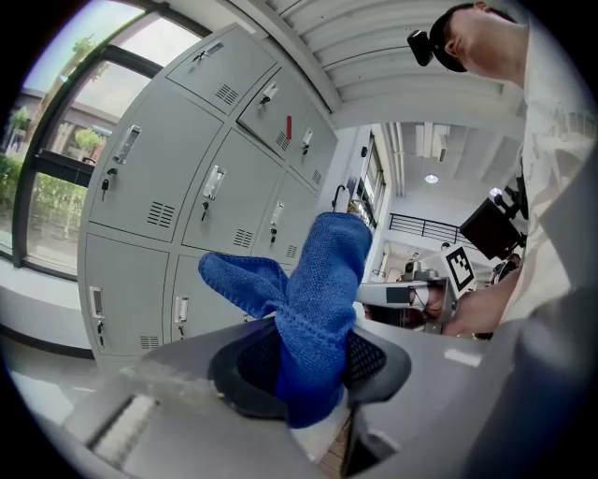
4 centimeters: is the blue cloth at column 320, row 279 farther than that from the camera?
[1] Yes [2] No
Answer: [1]
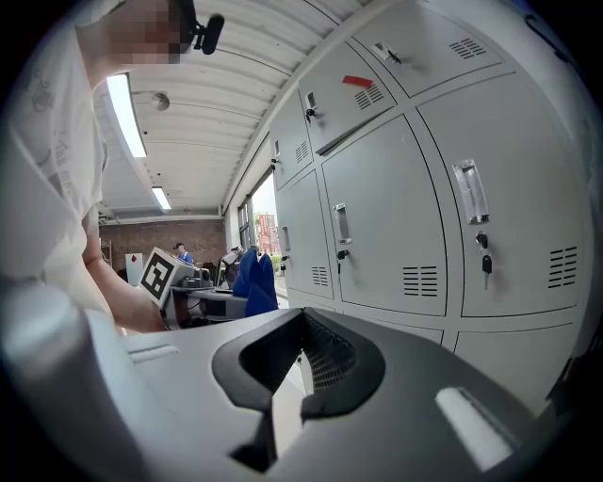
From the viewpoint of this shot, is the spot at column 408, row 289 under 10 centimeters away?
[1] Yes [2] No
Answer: [2]
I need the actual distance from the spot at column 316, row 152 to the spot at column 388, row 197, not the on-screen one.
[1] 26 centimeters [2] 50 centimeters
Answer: [1]
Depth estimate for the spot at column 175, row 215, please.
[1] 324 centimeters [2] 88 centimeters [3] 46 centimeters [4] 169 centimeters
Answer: [1]
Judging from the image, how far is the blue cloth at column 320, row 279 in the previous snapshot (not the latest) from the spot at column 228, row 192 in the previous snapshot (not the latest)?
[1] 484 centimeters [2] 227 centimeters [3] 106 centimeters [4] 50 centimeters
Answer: [4]
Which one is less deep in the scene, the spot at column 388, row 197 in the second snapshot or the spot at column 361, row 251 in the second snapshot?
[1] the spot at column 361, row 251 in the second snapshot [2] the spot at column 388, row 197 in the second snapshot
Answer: [2]
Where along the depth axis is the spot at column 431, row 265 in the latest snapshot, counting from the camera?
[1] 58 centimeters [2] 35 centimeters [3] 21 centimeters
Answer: [3]
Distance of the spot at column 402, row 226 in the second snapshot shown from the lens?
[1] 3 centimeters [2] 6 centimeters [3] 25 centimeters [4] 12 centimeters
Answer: [3]
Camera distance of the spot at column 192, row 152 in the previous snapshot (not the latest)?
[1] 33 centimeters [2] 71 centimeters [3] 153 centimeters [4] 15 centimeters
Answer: [1]
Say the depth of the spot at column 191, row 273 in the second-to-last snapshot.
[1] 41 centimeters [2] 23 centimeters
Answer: [1]
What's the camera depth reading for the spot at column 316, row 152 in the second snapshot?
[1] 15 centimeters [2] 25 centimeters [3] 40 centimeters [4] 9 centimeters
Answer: [3]
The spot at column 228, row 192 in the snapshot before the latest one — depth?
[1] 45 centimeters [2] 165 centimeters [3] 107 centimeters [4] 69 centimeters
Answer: [1]
